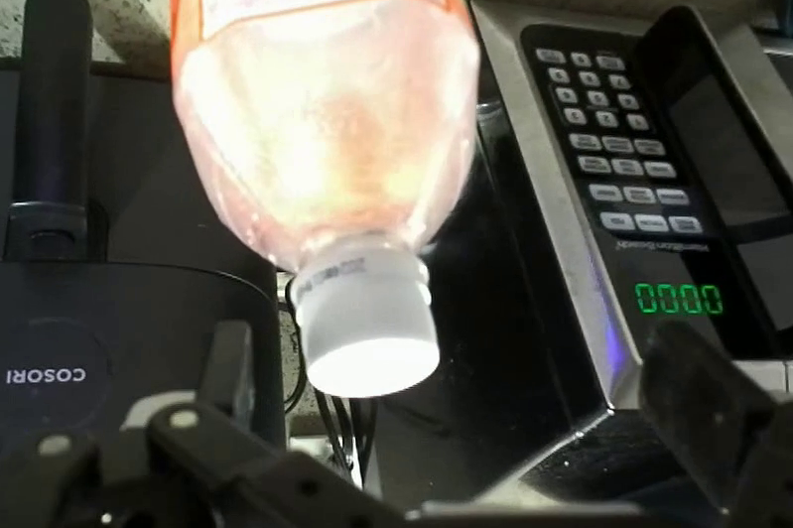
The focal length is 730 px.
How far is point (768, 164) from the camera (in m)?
0.35
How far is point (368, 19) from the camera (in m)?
0.17
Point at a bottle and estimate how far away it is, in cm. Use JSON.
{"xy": [325, 128], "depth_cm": 17.2}
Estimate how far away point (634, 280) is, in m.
0.34
